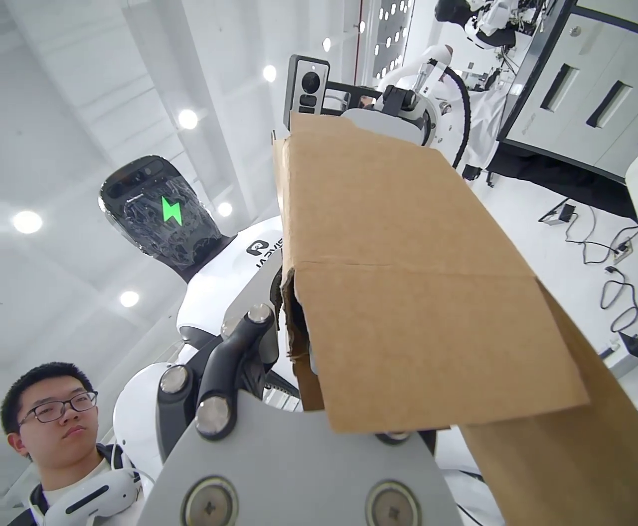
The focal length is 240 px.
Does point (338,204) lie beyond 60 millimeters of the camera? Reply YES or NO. YES
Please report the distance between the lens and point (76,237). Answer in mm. About 2825 millimeters
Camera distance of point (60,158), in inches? About 97 inches
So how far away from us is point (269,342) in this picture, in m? About 0.09 meters
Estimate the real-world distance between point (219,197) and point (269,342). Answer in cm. About 444 centimeters
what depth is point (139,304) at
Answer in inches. About 146 inches
